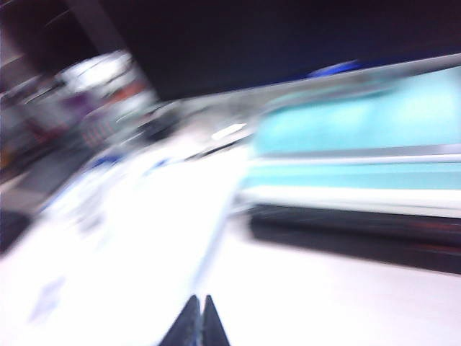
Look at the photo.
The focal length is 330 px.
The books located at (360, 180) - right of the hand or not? Yes
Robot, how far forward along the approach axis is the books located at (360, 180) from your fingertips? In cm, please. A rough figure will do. 24cm
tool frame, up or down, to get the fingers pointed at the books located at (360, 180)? Down
